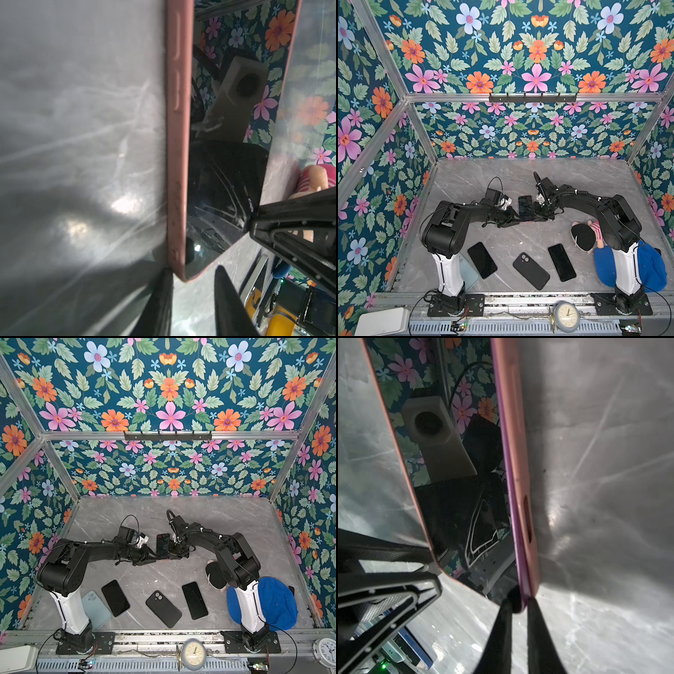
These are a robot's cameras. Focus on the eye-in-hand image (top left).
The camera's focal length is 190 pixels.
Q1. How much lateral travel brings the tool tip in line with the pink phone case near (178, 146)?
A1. 0.6 cm left.

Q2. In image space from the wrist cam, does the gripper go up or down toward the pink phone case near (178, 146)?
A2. Up.

